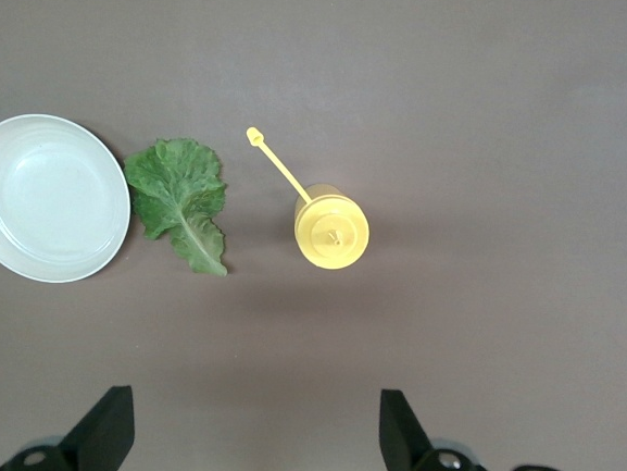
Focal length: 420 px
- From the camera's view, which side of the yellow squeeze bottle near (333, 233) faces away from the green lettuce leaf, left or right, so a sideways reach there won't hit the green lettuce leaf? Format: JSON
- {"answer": "right"}
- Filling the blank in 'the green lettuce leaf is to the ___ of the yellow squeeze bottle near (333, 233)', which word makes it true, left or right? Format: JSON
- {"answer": "left"}
